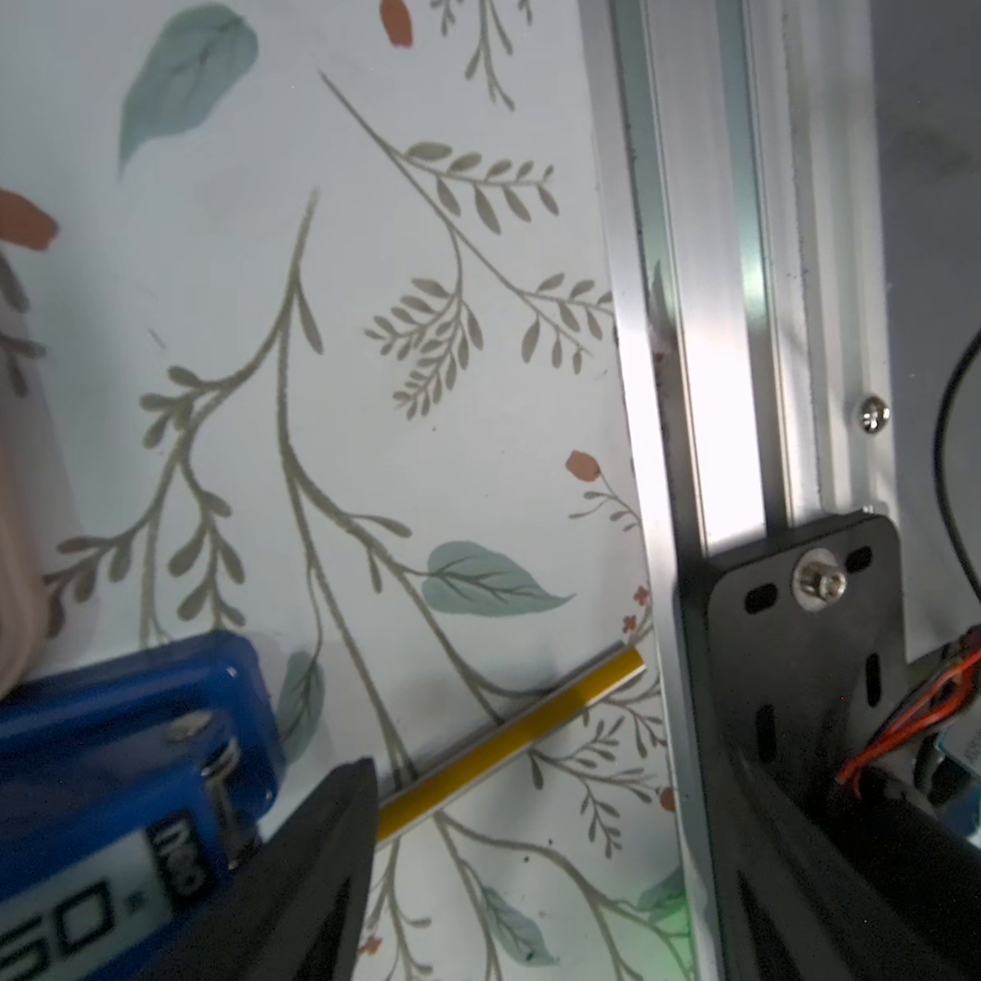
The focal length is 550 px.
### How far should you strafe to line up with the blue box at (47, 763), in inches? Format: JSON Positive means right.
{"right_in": -2.9}

